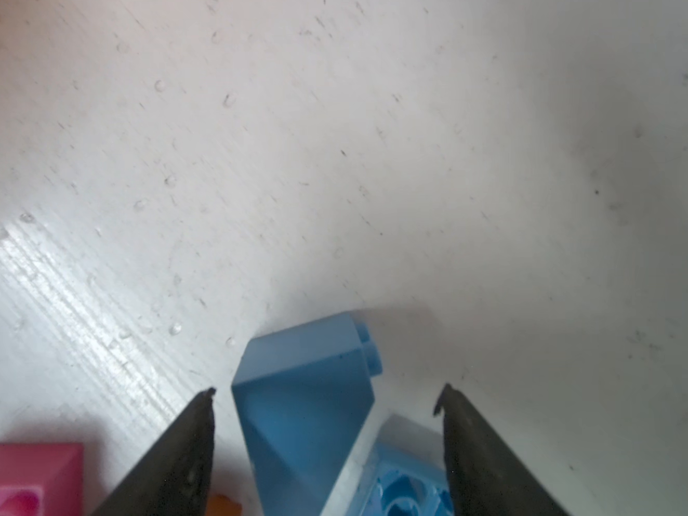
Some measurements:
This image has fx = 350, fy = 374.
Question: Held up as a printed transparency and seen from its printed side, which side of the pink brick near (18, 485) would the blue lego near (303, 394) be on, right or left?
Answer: Right.

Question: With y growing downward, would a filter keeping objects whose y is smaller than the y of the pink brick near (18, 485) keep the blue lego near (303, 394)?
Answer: Yes.

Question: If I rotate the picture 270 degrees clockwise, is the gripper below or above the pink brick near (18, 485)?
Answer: Above.

